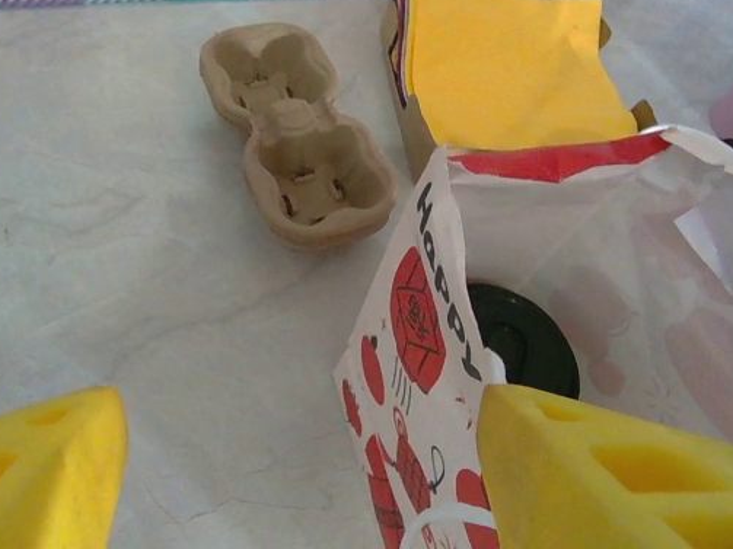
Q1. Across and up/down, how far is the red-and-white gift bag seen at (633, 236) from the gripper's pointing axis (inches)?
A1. right 6in and down 2in

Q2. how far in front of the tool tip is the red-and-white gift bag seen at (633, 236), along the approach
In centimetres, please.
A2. 16cm

